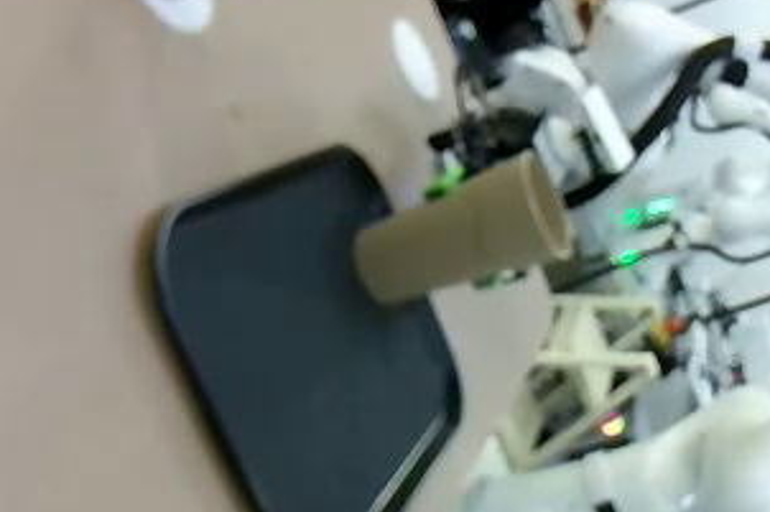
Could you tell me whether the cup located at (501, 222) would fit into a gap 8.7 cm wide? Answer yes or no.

Yes.

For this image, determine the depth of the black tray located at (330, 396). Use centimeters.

Approximately 64.5 cm.

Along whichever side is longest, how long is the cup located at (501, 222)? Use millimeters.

Approximately 171 mm.

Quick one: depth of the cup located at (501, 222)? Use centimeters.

Approximately 69.9 cm.

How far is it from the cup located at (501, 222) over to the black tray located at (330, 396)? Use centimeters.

Approximately 18.2 cm.

